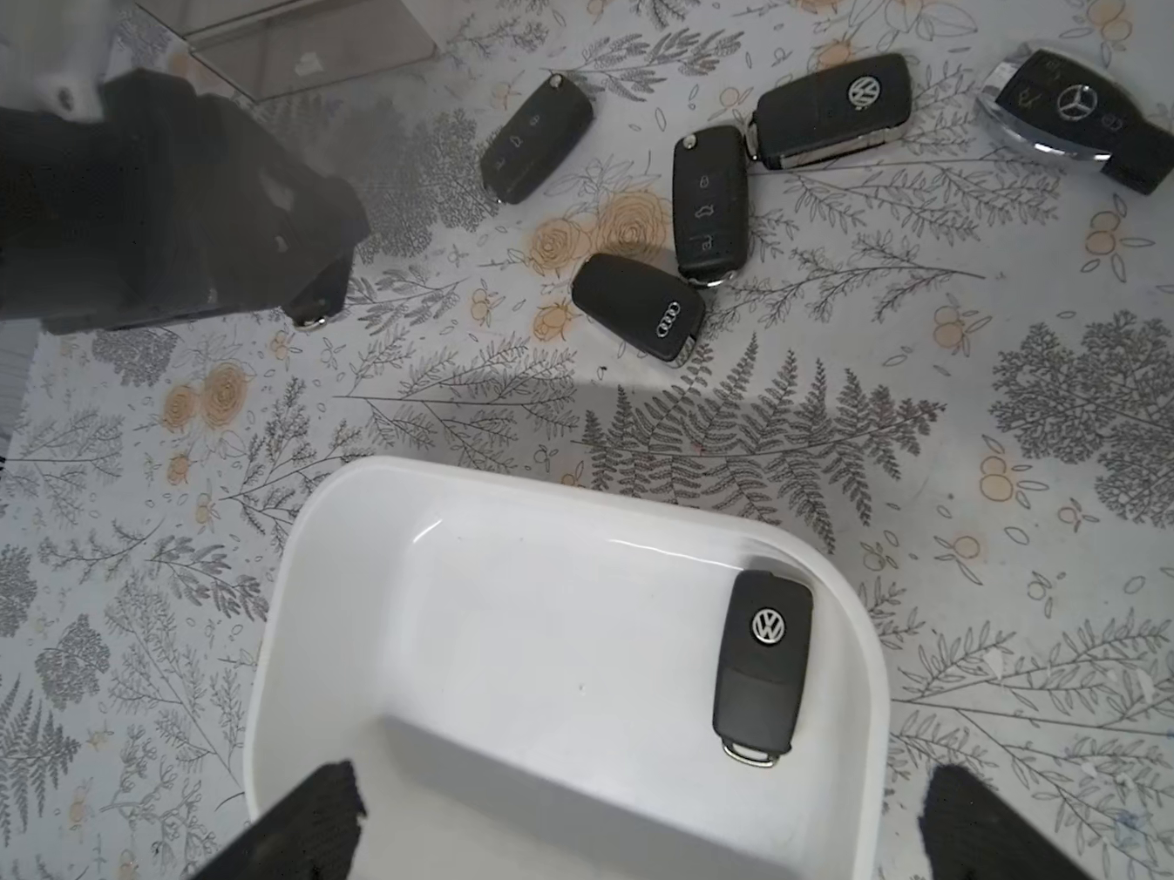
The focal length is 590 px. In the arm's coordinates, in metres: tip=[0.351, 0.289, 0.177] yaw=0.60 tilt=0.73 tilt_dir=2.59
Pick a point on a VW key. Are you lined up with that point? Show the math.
VW key: pixel (763, 657)
Where the gripper would land, going straight down: (766, 678)
Offset right in the picture ~ -0.001 m
Offset up in the picture ~ 0.008 m
Picture right, in the arm's axes = (cos(yaw), sin(yaw)) = (cos(0.60), sin(0.60)) = (0.825, 0.565)
Picture up, in the arm's axes = (-sin(yaw), cos(yaw)) = (-0.565, 0.825)
Move = offset right * picture right + offset up * picture up = -0.001 * (0.825, 0.565) + 0.008 * (-0.565, 0.825) = (-0.005, 0.006) m
Goal = tip + move = (0.351, 0.289) + (-0.005, 0.006) = (0.346, 0.295) m
Length of the move = sqrt((-0.005)**2 + 0.006**2) = 0.008 m
Lined up (within 0.02 m)? 0.008 < 0.02, so yes
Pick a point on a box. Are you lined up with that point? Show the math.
Box: pixel (318, 574)
Where the gripper would land, going straight down: (766, 678)
Offset right in the picture ~ -0.194 m
Offset up in the picture ~ 0.036 m
Picture right, in the arm's axes = (cos(yaw), sin(yaw)) = (cos(0.60), sin(0.60)) = (0.825, 0.565)
Picture up, in the arm's axes = (-sin(yaw), cos(yaw)) = (-0.565, 0.825)
Move = offset right * picture right + offset up * picture up = -0.194 * (0.825, 0.565) + 0.036 * (-0.565, 0.825) = (-0.180, -0.080) m
Goal = tip + move = (0.351, 0.289) + (-0.180, -0.080) = (0.171, 0.209) m
Length of the move = sqrt((-0.180)**2 + (-0.080)**2) = 0.197 m
Lined up (within 0.02 m)? 0.197 >= 0.02, so no
